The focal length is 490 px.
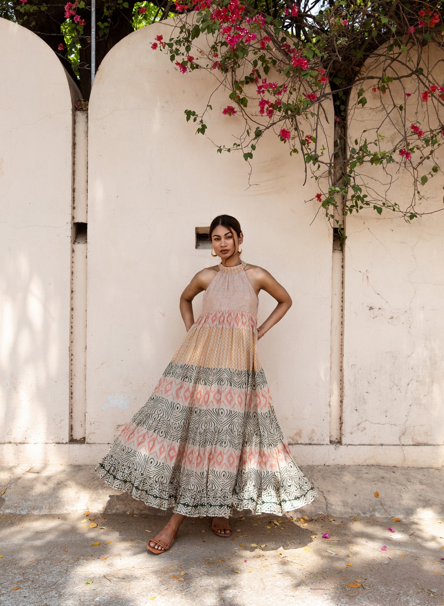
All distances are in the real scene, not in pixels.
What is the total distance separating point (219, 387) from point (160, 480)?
604mm

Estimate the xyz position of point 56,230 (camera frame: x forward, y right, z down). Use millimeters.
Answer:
(3578, -1208, -525)

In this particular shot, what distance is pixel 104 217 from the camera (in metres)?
3.57

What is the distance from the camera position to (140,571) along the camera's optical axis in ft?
8.20

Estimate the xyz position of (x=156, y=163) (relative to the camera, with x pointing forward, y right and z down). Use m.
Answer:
(3.59, -0.48, -1.02)

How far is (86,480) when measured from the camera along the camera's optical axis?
3396mm

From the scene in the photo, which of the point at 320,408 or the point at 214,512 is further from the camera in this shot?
the point at 320,408

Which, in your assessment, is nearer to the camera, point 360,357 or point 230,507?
point 230,507

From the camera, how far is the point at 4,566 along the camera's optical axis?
2510mm

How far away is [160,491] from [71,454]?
1.15 meters

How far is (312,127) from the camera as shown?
142 inches

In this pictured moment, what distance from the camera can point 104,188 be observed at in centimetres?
357

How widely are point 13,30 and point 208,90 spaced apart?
1.50 m

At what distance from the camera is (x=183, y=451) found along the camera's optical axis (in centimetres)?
285

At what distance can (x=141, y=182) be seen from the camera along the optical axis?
3588mm

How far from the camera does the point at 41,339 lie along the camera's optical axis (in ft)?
11.8

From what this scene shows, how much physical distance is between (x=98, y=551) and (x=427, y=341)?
2679mm

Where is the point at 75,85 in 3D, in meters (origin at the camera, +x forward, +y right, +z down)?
(3.76, -1.12, -1.67)

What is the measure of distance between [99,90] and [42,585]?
3156 mm

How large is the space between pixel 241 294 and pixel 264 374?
0.50 meters
